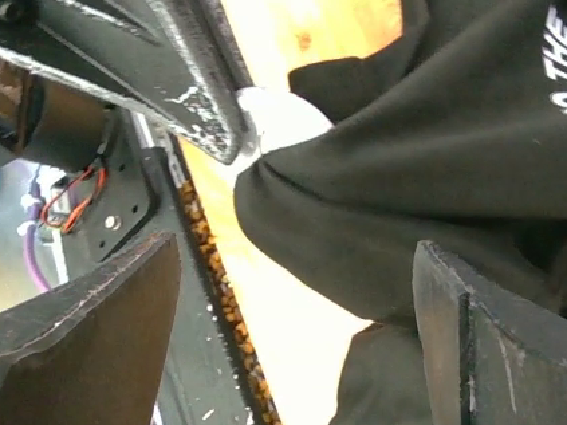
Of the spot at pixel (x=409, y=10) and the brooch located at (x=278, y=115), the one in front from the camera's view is the brooch located at (x=278, y=115).
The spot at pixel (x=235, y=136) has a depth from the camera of 151 mm.
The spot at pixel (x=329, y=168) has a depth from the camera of 158 mm.
